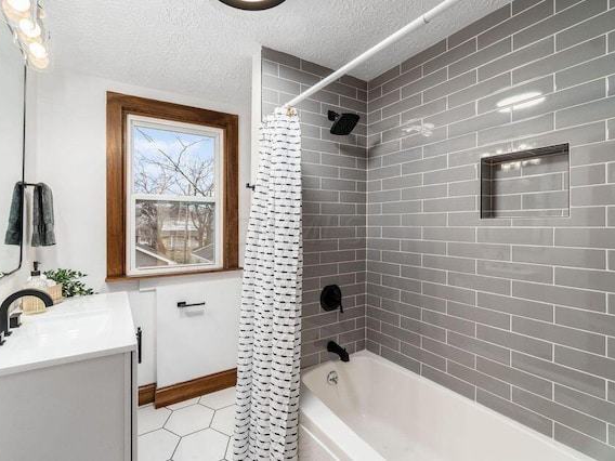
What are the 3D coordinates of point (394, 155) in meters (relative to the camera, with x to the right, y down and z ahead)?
(0.58, -0.50, 1.95)

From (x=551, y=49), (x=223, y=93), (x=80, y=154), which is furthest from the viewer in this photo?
(x=223, y=93)

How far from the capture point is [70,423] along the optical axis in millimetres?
974

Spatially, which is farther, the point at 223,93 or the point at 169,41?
the point at 223,93

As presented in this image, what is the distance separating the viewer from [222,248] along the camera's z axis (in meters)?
2.54

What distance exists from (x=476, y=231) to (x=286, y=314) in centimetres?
109

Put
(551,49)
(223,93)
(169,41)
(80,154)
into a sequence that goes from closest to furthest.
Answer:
(551,49), (169,41), (80,154), (223,93)

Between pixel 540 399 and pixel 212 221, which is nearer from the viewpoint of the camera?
pixel 540 399

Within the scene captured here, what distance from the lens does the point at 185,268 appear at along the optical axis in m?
2.40

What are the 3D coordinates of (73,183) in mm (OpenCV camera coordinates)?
(-1667, -335, 1963)

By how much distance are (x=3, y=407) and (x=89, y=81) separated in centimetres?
207

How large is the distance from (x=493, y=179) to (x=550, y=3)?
76cm

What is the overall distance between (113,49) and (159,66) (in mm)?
273

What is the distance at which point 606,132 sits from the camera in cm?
116

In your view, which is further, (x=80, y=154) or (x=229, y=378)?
(x=229, y=378)

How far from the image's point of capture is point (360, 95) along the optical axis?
2106 millimetres

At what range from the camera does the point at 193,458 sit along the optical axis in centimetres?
171

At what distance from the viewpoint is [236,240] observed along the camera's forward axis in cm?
255

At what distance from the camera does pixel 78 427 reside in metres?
0.99

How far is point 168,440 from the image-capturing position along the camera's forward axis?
1.83 meters

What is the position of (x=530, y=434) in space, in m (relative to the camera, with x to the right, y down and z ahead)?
(0.99, 0.92, 1.33)

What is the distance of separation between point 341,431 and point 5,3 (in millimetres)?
2302

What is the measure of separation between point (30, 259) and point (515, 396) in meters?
2.87
